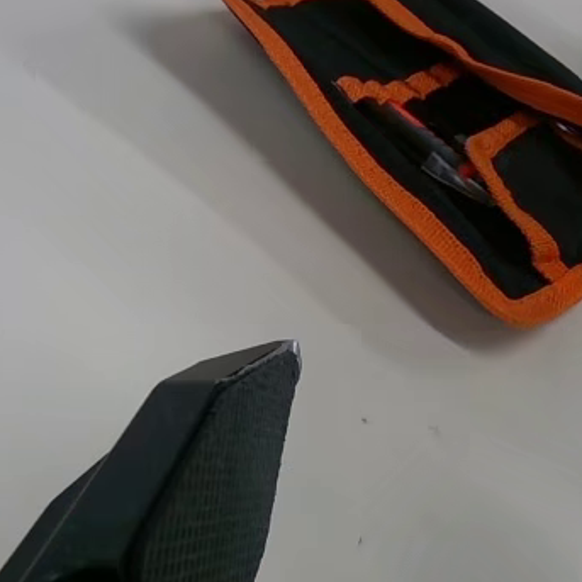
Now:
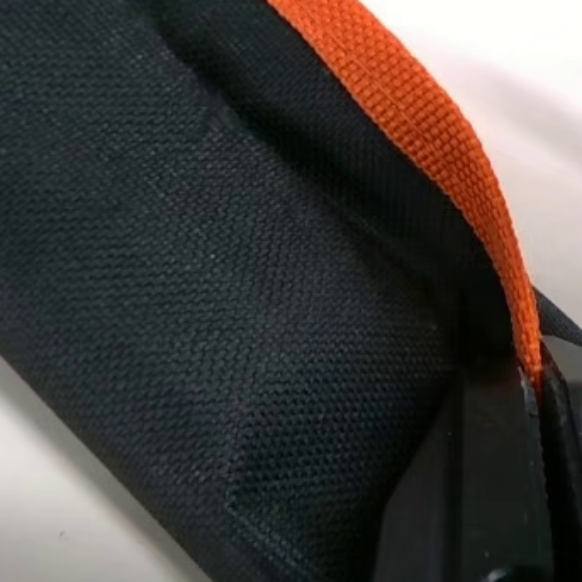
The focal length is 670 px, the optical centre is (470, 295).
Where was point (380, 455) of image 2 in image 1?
[537, 115]
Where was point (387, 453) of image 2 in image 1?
[539, 116]
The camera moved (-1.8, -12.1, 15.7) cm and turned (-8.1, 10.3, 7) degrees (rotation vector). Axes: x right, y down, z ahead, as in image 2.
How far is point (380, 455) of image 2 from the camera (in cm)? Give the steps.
Match in image 1: (537, 115)
Lens distortion: small
Corrected for the turn = (537, 115) rotated by (8.1, -10.3, -7) degrees = (387, 9)
Disparity in y = 9 - 455 = -446 px
Pixels from centre = 9 - 295 = -286 px
Depth = (focal length × move down - pixels from centre × move ahead) / disparity = (670 × (-12.1) - (-286) × 15.7) / (-446) = (-8107 - (-4490.2)) / (-446) = -3616.8 / (-446) = 8.1 cm
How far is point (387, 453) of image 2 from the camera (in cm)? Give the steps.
Match in image 1: (539, 116)
Lens distortion: small
Corrected for the turn = (539, 116) rotated by (8.1, -10.3, -7) degrees = (389, 10)
Disparity in y = 10 - 453 = -443 px
Pixels from centre = 10 - 295 = -285 px
Depth = (focal length × move down - pixels from centre × move ahead) / disparity = (670 × (-12.1) - (-285) × 15.7) / (-443) = (-8107 - (-4474.5)) / (-443) = -3632.5 / (-443) = 8.2 cm
